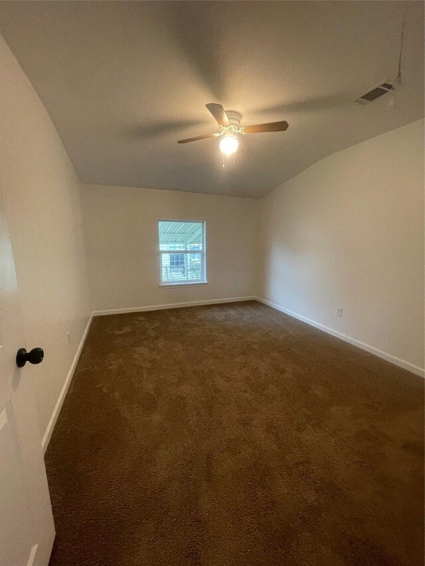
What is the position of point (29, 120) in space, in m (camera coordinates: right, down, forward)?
(-1.25, -1.11, 1.50)

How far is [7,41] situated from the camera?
1.30 metres

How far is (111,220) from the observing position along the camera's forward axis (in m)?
3.85

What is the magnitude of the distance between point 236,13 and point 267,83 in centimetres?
57

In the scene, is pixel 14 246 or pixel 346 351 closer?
pixel 14 246

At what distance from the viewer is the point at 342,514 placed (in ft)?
3.54

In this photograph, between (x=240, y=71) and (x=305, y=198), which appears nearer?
(x=240, y=71)

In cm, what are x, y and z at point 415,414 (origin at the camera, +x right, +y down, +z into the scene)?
(159, 103, 173)

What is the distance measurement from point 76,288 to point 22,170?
5.27ft

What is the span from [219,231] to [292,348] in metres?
2.75

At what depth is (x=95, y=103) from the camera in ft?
6.29

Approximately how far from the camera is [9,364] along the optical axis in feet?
2.19

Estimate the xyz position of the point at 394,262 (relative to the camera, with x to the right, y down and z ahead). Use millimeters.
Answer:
(1968, -223, 2381)

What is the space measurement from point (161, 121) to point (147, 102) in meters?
0.28

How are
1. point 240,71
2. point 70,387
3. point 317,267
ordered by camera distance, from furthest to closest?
point 317,267 → point 70,387 → point 240,71

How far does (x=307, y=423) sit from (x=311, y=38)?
8.56 feet

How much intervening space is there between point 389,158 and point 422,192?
535mm

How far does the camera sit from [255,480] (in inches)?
48.2

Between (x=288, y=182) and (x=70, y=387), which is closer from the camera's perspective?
(x=70, y=387)

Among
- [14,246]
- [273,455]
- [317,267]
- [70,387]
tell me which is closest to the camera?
[14,246]

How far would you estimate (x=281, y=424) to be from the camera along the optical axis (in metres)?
1.61

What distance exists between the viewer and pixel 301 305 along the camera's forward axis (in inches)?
148

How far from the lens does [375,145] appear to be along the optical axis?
97.1 inches
